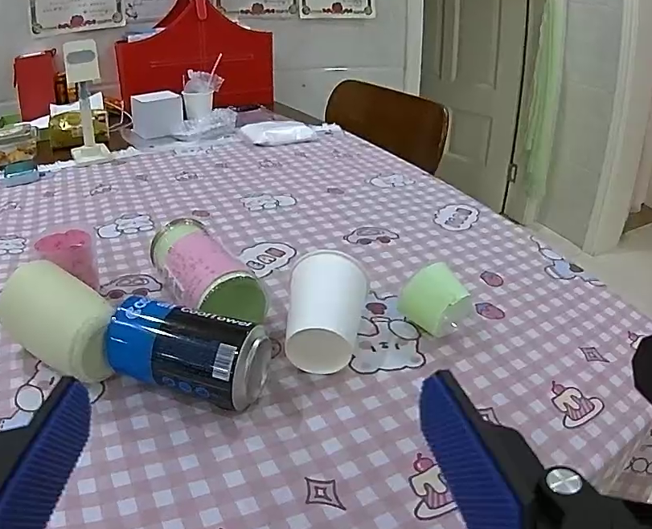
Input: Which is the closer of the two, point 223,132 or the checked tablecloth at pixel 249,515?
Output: Going with the checked tablecloth at pixel 249,515.
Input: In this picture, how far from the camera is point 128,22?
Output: Close to 47.9 inches.
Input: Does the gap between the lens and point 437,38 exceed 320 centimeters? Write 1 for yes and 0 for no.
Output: 0
